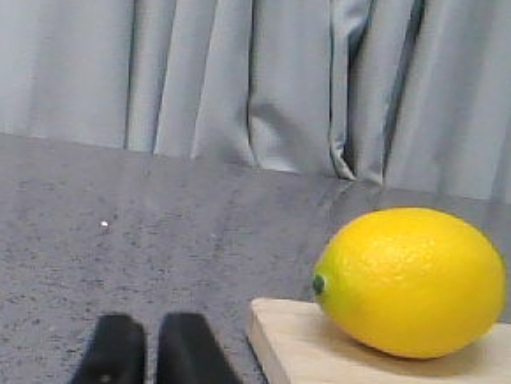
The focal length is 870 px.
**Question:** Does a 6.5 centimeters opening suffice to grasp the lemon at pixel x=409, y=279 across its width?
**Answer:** no

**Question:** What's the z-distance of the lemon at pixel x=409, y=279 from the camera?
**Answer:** I'd say 36.5 centimeters.

